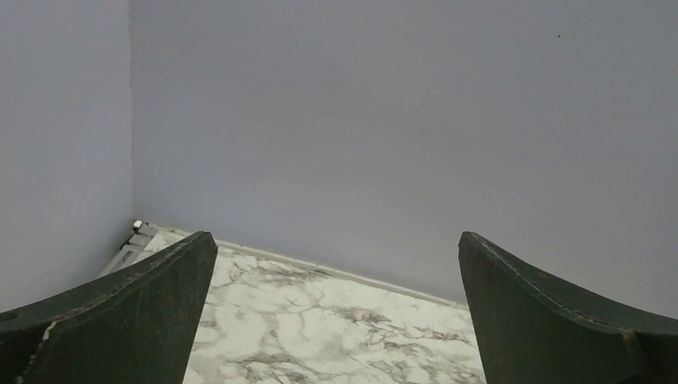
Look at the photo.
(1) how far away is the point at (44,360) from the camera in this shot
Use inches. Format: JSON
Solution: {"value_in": 2.7}
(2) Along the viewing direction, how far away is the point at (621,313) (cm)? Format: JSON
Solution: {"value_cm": 7.6}
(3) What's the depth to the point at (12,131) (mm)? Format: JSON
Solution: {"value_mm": 428}
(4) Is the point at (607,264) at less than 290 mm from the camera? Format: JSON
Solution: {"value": false}
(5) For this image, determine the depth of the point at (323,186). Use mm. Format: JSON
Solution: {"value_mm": 684}
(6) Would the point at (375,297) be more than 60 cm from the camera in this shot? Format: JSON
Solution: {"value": true}
